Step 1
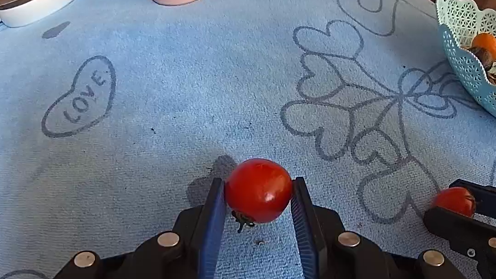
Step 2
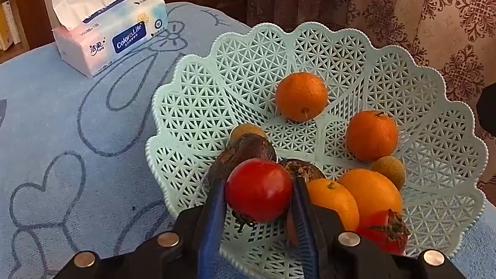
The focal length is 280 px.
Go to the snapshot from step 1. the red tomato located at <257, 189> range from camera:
110 millimeters
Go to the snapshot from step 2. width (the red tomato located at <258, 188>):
27 millimeters
